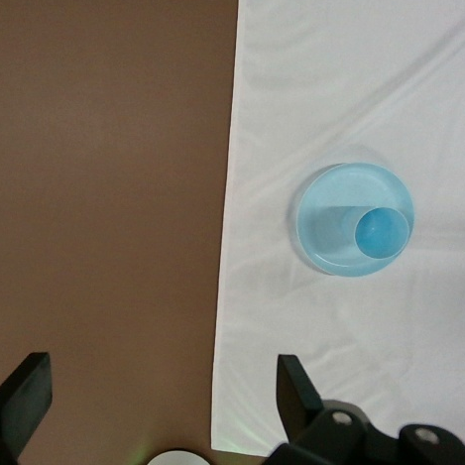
depth to the blue cup	58.4 cm.
depth to the blue plate	62.3 cm.
the blue cup breadth	7.5 cm.
